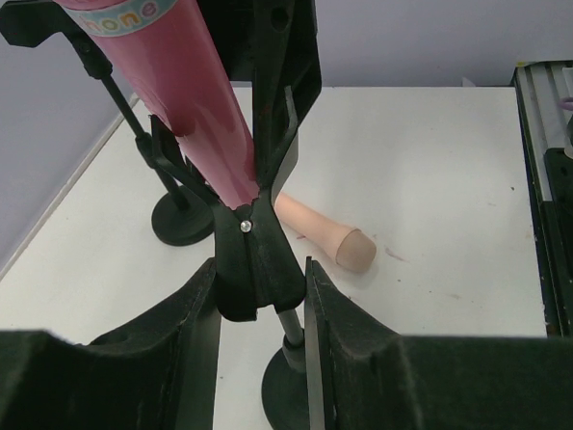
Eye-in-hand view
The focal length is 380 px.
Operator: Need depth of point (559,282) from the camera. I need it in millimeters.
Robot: Roughly 403mm from the viewpoint.
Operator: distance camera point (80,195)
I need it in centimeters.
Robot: Approximately 63.9cm.
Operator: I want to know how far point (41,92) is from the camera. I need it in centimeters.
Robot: About 62.0cm.
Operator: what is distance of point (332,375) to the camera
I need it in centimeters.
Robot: 7.3cm from the camera.
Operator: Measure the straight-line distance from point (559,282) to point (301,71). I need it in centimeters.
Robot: Around 37.9cm, point to point.
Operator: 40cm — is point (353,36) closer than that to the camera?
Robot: no
